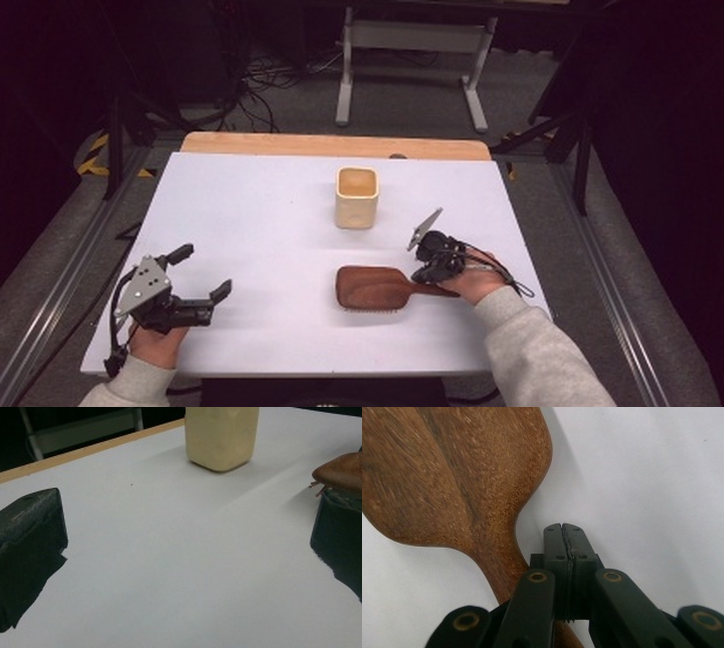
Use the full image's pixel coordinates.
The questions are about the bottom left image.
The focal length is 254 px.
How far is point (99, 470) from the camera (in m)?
0.394
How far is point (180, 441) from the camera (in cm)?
48.3
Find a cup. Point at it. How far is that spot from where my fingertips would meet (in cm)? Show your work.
Where the fingertips would meet: pixel (183, 496), depth ≈ 10.8 cm
Cup: pixel (223, 422), depth ≈ 31.3 cm
Forward = object depth - fingertip depth = 31.3 - 10.8 = 20.5 cm
Right of the fingertips ≈ 5.9 cm
Down from the fingertips ≈ -10.0 cm
Total distance = sqrt(forward^2 + right^2 + down^2) = sqrt(20.5^2 + 5.9^2 + (-10.0)^2) = 23.6 cm
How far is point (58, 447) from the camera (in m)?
1.635
